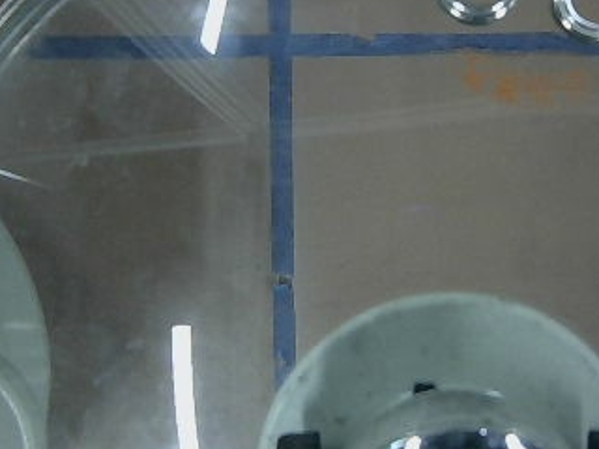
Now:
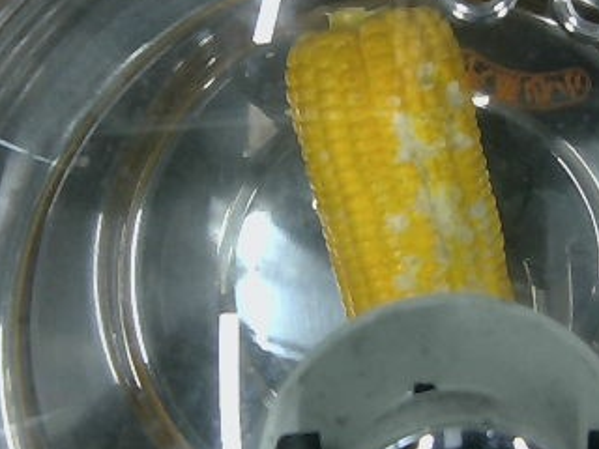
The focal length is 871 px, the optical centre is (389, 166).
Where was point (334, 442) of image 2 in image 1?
moved
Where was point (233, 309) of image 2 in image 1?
out of view
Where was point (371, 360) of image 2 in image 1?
moved
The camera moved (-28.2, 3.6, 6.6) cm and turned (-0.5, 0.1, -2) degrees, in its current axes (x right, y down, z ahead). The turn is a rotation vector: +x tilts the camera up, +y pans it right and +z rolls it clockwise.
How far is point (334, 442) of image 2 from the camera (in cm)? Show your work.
Match in image 1: it moved, so can't triangulate
Depth ~ 14.9 cm
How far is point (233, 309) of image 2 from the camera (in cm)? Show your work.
Match in image 1: out of view, so can't triangulate
Depth ~ 29.0 cm
